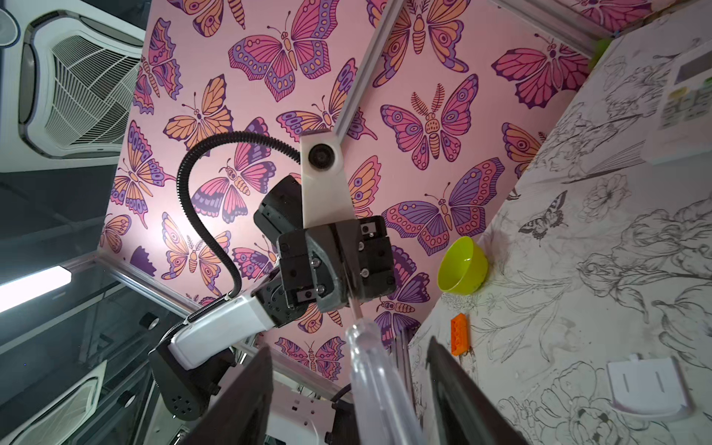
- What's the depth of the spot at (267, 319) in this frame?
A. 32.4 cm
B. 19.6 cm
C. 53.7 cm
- A
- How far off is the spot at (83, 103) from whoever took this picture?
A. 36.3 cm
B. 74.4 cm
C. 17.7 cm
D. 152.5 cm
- D
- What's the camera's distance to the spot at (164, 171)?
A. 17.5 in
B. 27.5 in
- B
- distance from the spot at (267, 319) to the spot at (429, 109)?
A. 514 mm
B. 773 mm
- A
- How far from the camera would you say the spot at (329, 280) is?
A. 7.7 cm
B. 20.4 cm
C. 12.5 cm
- B
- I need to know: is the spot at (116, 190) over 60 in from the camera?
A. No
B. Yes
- A
